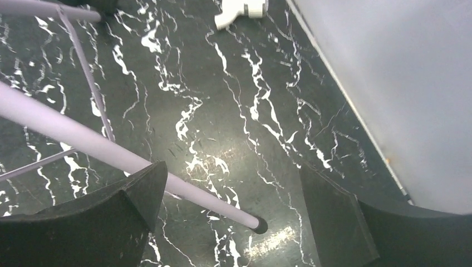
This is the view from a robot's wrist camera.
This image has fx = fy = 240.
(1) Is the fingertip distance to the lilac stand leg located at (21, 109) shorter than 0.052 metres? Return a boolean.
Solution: false
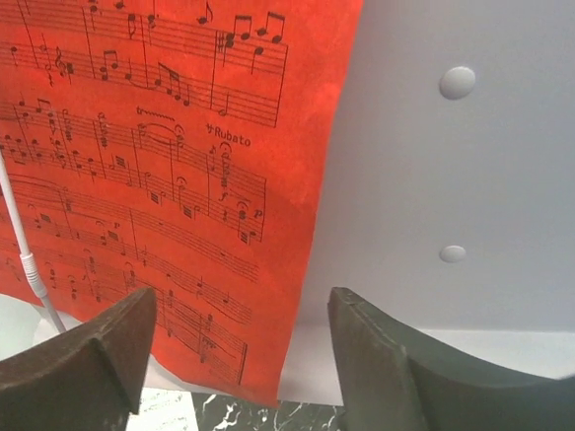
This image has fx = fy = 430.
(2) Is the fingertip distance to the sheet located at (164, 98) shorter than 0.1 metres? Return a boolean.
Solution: true
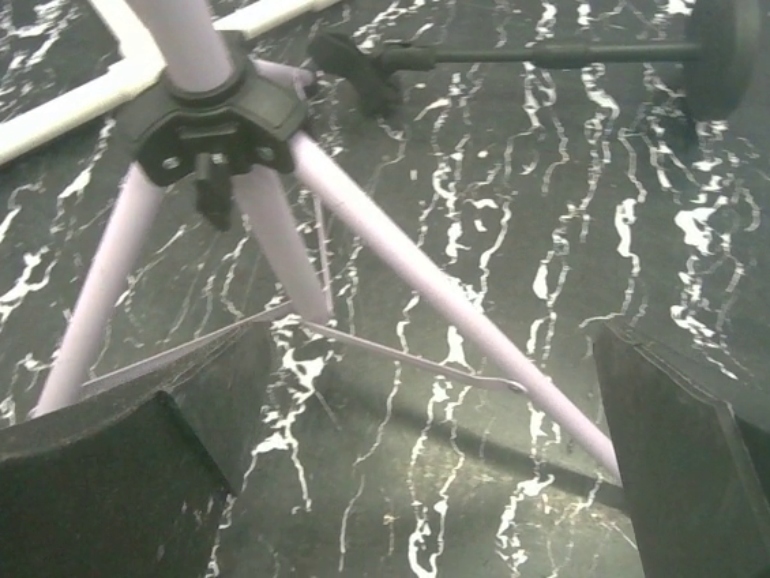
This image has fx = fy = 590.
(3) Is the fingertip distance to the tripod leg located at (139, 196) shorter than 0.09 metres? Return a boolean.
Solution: false
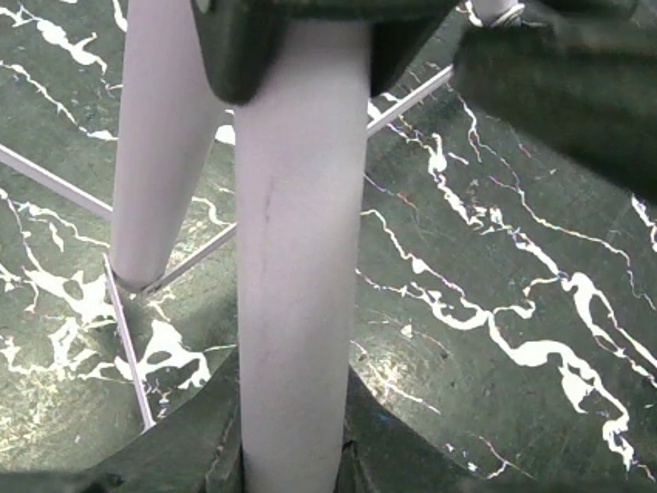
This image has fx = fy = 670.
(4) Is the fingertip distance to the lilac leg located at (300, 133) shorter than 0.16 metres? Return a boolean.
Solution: true
